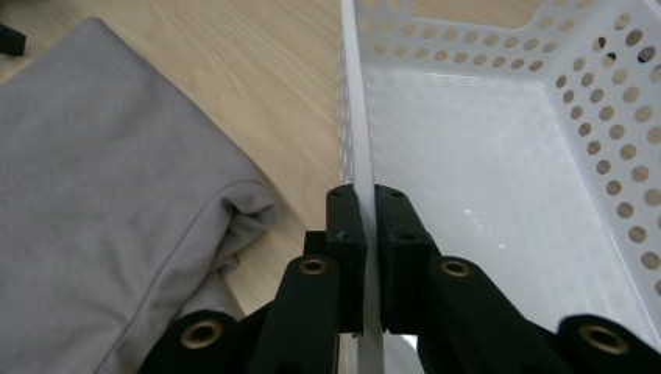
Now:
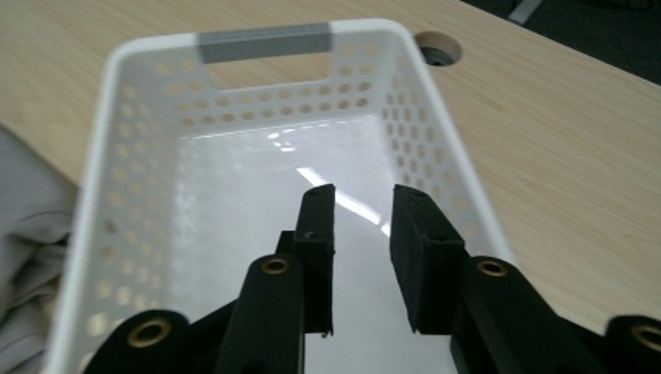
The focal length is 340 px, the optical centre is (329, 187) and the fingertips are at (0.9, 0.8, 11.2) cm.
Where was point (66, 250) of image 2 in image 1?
[258, 223]
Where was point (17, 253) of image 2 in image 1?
[224, 219]
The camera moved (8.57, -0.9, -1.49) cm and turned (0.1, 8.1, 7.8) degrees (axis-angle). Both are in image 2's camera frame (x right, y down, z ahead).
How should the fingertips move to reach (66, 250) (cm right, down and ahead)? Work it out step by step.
In image 1: (258, 223)
Lens distortion: small
With the camera's turn undone = (258, 223) rotated by (-0.1, -8.1, -7.8) degrees = (212, 238)
Disparity in x = 212 - 66 = 146 px
Pixels from centre = 212 - 329 = -117 px
Depth = (focal length · move right - pixels from centre · move ahead) / disparity = (340 · 8.57 - (-117) · (-1.49)) / 146 = (2913.8 - 174.33) / 146 = 2739.47 / 146 = 18.8 cm
Right of the camera ≈ -14.7 cm
Down from the camera ≈ 3.5 cm
Offset = (right, down, depth) - fingertips = (-14.7, 3.5, 18.8) - (0.9, 0.8, 11.2) = (-15.6, 2.7, 7.6) cm
If I closed now, would that point be between the fingertips? no
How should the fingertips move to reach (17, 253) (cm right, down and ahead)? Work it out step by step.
In image 1: (224, 219)
Lens distortion: small
With the camera's turn undone = (224, 219) rotated by (-0.1, -8.1, -7.8) degrees = (174, 240)
Disparity in x = 174 - 17 = 157 px
Pixels from centre = 174 - 329 = -155 px
Depth = (focal length · move right - pixels from centre · move ahead) / disparity = (340 · 8.57 - (-155) · (-1.49)) / 157 = (2913.8 - 230.95) / 157 = 2682.85 / 157 = 17.1 cm
Right of the camera = (x - centre x) · depth / focal length = (17 - 329) · 17.1 / 340 = -15.7 cm
Down from the camera = (y - centre y) · depth / focal length = (253 - 187) · 17.1 / 340 = 3.3 cm
Offset = (right, down, depth) - fingertips = (-15.7, 3.3, 17.1) - (0.9, 0.8, 11.2) = (-16.6, 2.5, 5.9) cm
If I closed now, would that point be between the fingertips? no
